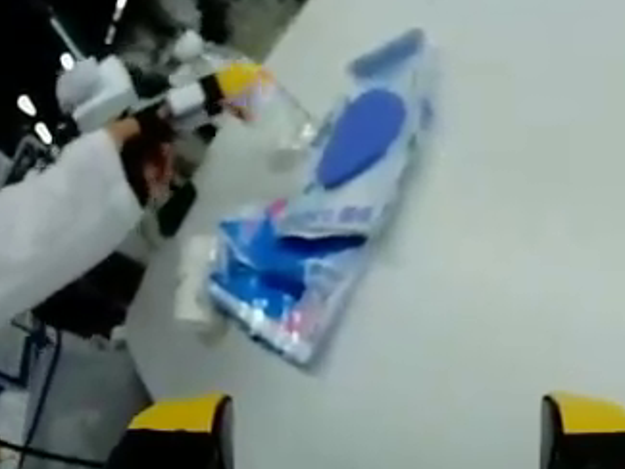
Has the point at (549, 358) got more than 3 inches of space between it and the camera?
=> yep
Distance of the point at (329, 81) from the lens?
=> roughly 18.8 inches
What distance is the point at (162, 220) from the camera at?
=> roughly 26.5 inches
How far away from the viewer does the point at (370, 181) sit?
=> roughly 11.4 inches
